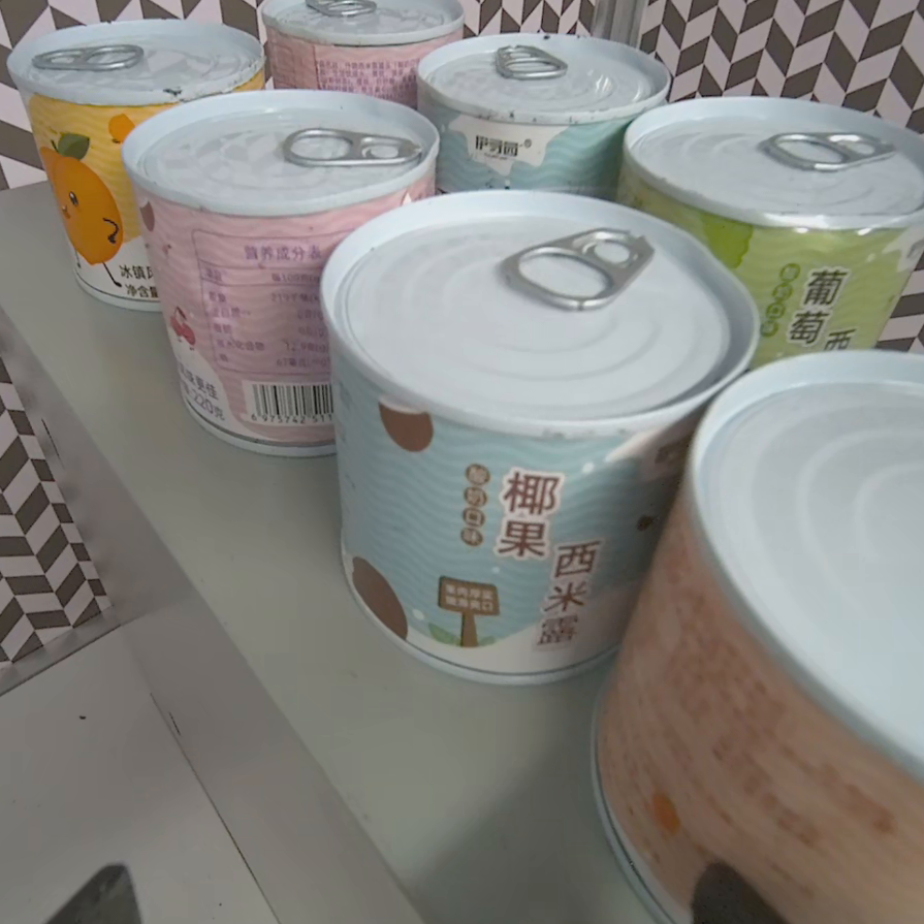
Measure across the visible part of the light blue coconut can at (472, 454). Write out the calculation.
Actual size ≈ 9.8 cm
Opposite edges: (389, 634), (591, 200)
Size in pixels = √((591 - 389)² + (634 - 200)²) = 479 px
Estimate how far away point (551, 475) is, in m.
0.107
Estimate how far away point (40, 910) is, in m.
0.427
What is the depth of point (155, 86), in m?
0.203
